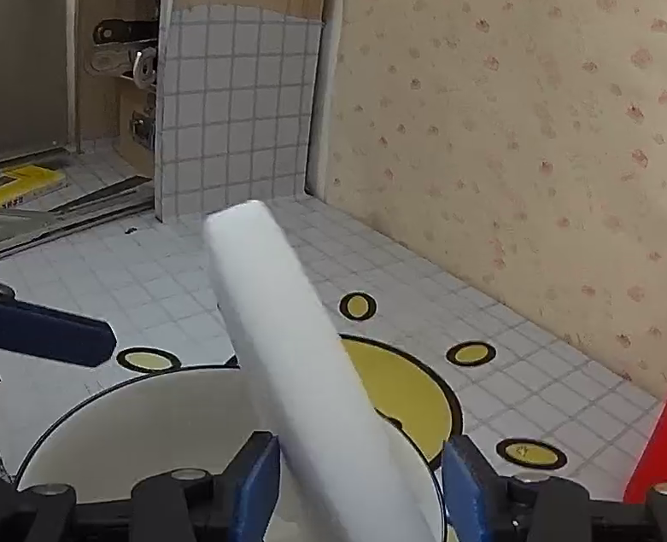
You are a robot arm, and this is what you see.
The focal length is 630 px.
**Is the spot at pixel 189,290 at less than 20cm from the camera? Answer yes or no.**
no

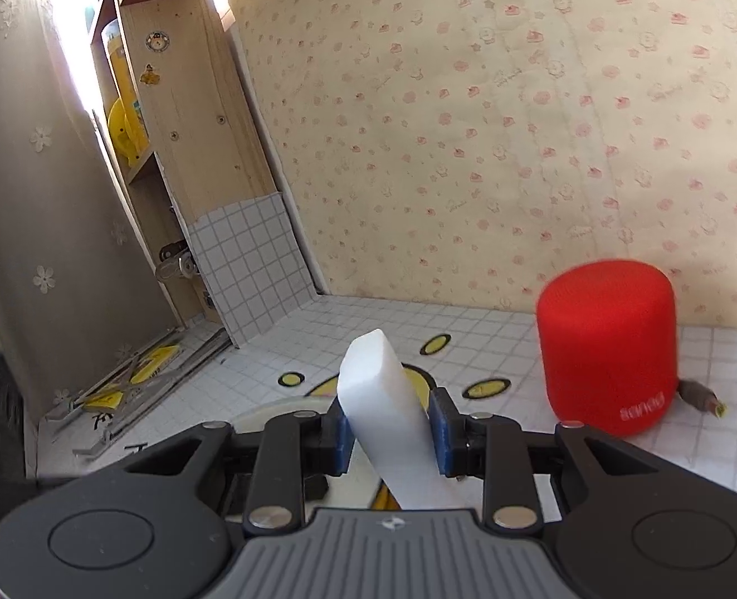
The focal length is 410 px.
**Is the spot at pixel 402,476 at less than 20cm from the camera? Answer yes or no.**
yes

